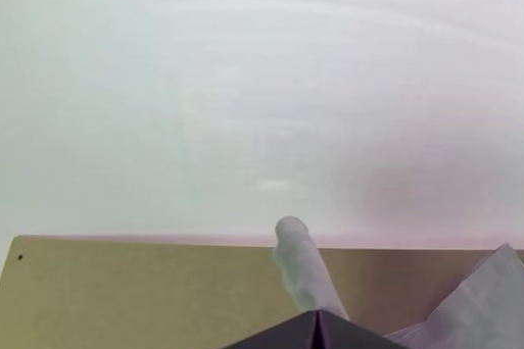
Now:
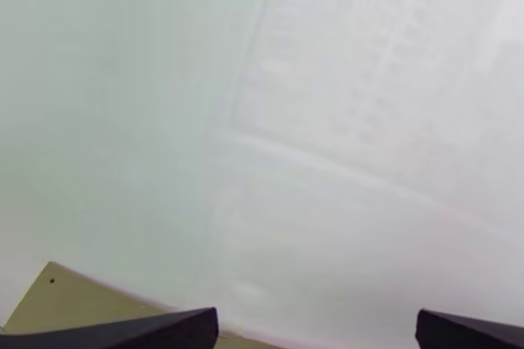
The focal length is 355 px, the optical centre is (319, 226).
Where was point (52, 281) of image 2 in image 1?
[20, 257]
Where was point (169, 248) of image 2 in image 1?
[120, 168]
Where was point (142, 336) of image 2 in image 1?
on the gripper
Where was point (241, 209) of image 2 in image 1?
[183, 84]
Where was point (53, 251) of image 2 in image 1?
[16, 224]
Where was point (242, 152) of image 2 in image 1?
[156, 8]
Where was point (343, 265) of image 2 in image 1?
[345, 121]
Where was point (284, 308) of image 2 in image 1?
[285, 198]
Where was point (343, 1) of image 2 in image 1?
out of view
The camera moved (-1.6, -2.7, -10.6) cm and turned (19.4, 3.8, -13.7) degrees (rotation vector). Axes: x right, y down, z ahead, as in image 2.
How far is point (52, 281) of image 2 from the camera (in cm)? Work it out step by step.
Same point in image 1: (20, 257)
Lens distortion: too large to triangulate
Depth ≈ 35.7 cm
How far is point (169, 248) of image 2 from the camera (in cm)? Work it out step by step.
Same point in image 1: (120, 168)
Lens distortion: too large to triangulate
Depth ≈ 37.6 cm
